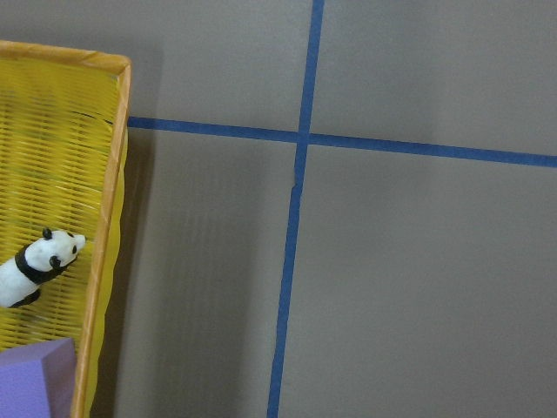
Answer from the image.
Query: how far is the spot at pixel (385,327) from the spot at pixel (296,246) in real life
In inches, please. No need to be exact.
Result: Around 4 inches.
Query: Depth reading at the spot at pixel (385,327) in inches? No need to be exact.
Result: Estimated at 14 inches.
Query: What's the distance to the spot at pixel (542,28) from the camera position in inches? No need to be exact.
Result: I'd estimate 14 inches.
